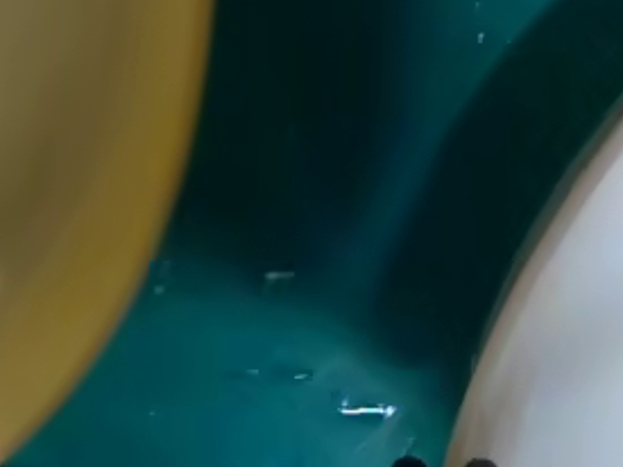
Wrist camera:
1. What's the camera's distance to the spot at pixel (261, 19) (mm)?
92
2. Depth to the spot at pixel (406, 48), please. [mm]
91
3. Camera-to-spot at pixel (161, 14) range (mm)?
85
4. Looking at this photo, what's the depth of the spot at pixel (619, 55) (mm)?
84
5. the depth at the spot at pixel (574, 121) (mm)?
88
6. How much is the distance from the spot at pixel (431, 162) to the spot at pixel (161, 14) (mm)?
36
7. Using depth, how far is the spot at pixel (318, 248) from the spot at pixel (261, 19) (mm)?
31
